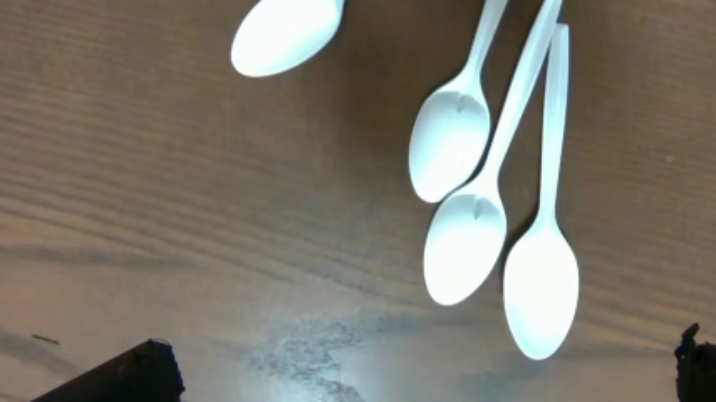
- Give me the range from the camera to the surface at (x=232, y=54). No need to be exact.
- 28 cm.
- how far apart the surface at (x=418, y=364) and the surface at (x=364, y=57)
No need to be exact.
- 16 cm.
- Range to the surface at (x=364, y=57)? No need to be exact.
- 28 cm.
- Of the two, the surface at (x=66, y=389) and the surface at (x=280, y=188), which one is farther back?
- The surface at (x=280, y=188).
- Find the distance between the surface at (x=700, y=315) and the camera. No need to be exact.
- 27 cm.
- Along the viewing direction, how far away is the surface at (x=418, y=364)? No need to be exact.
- 28 cm.
